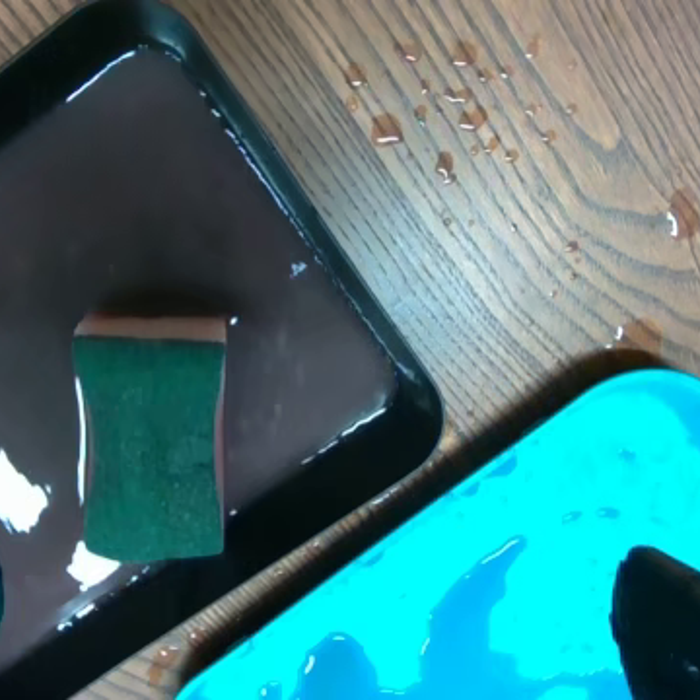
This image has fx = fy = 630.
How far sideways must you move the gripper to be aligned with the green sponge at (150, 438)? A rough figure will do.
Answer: 6 cm to the left
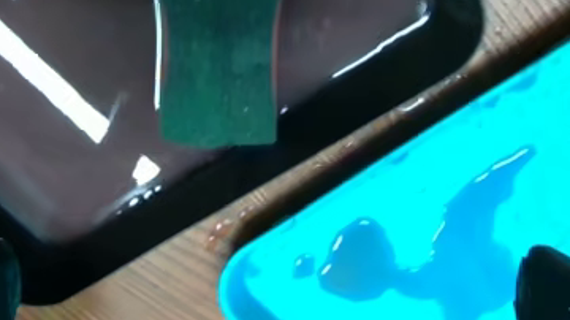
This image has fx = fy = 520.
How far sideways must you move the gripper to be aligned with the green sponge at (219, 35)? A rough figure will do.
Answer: 2 cm to the left
